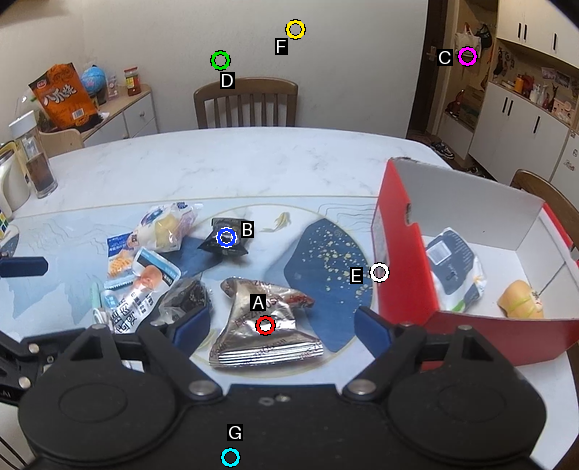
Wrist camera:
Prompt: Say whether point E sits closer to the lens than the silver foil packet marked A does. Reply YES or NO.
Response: NO

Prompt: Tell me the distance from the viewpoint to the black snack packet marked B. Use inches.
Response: 11.7

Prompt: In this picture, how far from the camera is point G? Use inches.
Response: 1.4

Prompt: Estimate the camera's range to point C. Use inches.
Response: 71.0

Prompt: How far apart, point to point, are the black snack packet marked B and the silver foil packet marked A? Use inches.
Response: 4.9

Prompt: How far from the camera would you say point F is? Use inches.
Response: 34.5

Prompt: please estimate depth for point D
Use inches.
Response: 37.7

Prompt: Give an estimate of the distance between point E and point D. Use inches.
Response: 45.5

